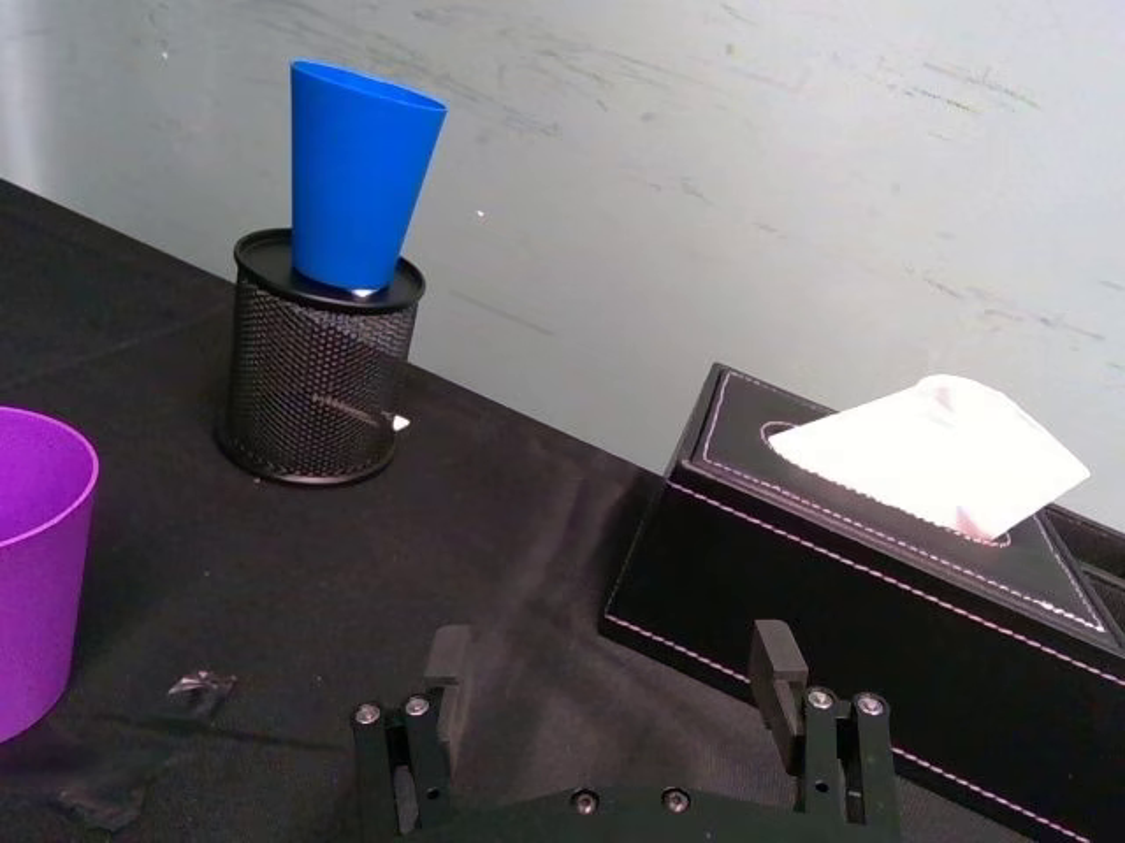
physical length of the blue cup at (364, 132) (centimetres) ... 9.4
the blue cup at (364, 132) distance from viewpoint (centimetres) ... 26.3
estimated width of the blue cup at (364, 132) (centimetres) ... 5.1
